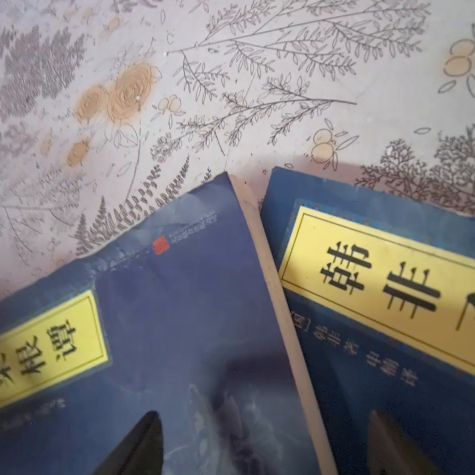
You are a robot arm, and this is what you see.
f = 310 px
Q1. Suppose someone nudged the book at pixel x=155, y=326 closer to the gripper. In the camera's view, would it shift right or left?
A1. right

Q2. If the book is the target, which direction of camera turn would worsen the aim, right or left?
A2. right

